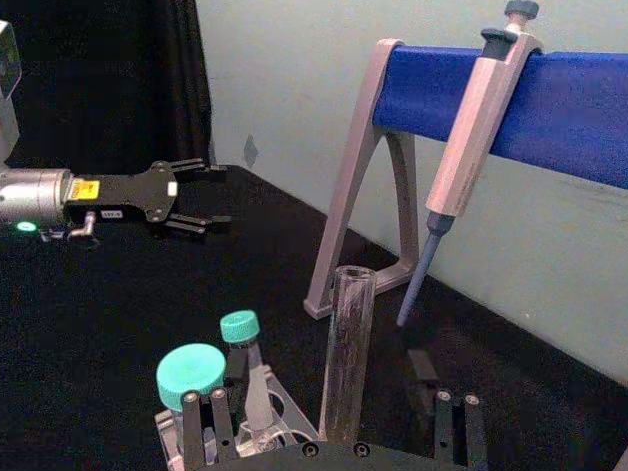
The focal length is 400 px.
How far does pixel (390, 74) lie from the point of view of this shot (inches)? Roughly is fine. Answer: 13 inches.
How far does pixel (442, 20) lie from the point of view of this shot (inches)? Roughly is fine. Answer: 16 inches.
How far does pixel (381, 315) lie from the point of view of this shot (inches)? Roughly is fine. Answer: 17 inches.
How far does pixel (28, 280) lie from the point of view of this shot (inches)? Roughly is fine. Answer: 19 inches.
How far does pixel (304, 81) lie from the point of view of this shot (inches)? Roughly is fine. Answer: 25 inches.
How far does pixel (465, 310) lie from the point of view of this shot (inches)? Roughly is fine. Answer: 17 inches.
Estimate depth: pixel (547, 438). Measure in inches. Roughly is fine. Answer: 12 inches.
Please determine how far apart pixel (442, 20) and pixel (390, 74) are. Measure in inches. Roughly is fine. Answer: 5 inches.
